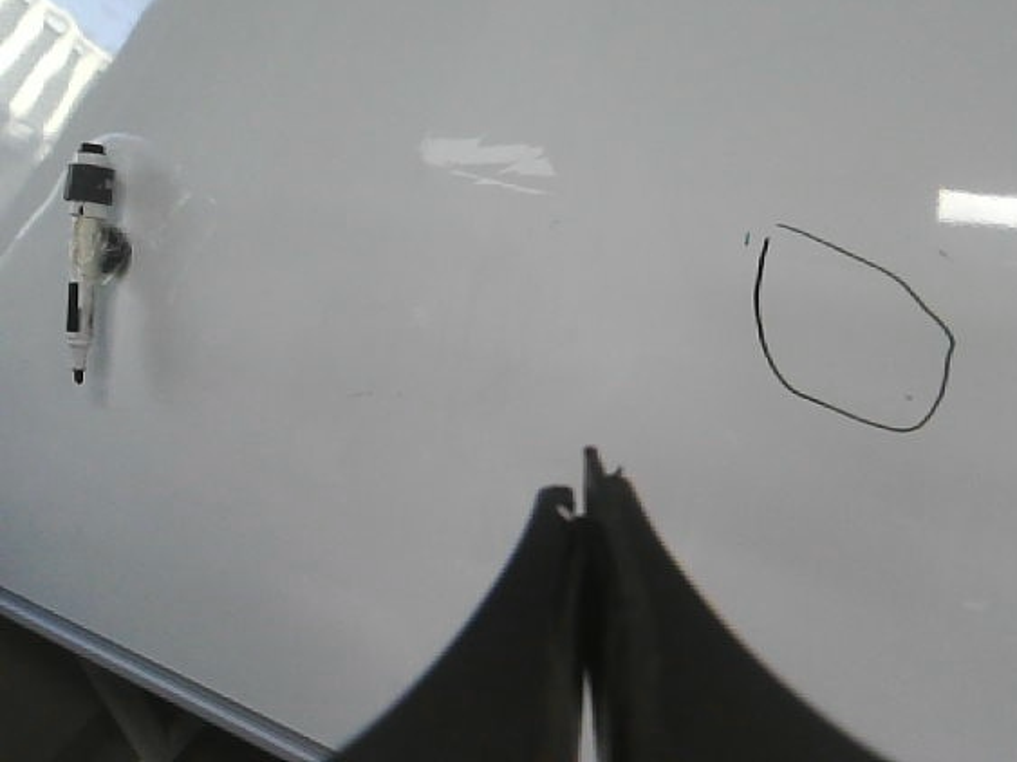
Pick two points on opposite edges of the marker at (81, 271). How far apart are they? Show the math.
Physical size ≈ 14.3 cm
Endpoints: (74, 381), (91, 144)
Size in the image = √((91 - 74)² + (381 - 144)²) = 238 px
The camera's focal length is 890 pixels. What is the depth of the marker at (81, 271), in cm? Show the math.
Distance = focal length · physical size / size in the image = 890 · 14.3 / 238 = 53.5 cm
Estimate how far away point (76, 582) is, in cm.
56.7
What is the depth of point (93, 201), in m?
0.51
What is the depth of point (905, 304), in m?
0.35
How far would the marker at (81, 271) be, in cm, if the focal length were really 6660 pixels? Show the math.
Distance = focal length · physical size / size in the image = 6660 · 14.3 / 238 = 400.2 cm
